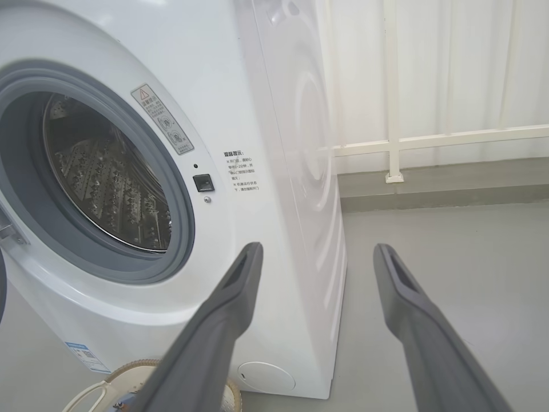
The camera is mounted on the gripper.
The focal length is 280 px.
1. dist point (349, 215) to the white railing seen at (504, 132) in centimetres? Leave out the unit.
66.2
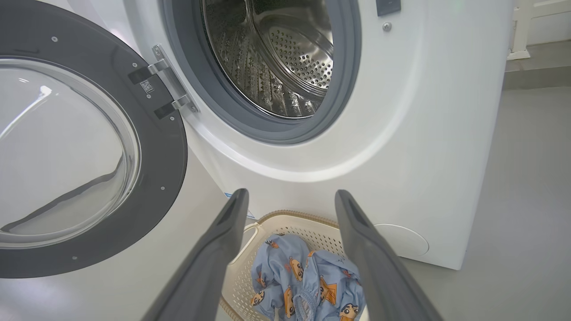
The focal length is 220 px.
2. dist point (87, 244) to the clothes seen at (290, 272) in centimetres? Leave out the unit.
40.4
